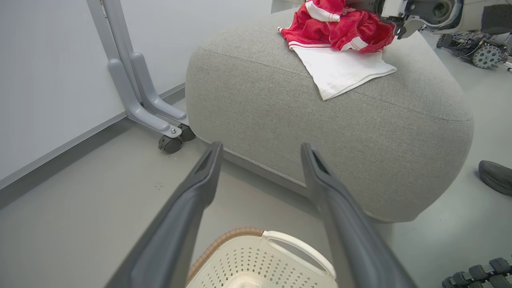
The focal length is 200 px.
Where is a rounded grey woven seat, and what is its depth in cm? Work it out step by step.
Location: (280, 103)
Opposite edges: (206, 43), (466, 156)
Size in the image = √((466 - 206)² + (156 - 43)²) = 283 px
Physical size ≈ 49.1 cm
Depth = focal length · physical size / size in the image = 200 · 49.1 / 283 = 34.7 cm
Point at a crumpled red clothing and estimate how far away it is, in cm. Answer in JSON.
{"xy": [340, 30], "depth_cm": 32.2}
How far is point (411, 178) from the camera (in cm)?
30.3
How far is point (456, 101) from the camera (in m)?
0.288
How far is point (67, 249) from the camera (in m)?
0.375
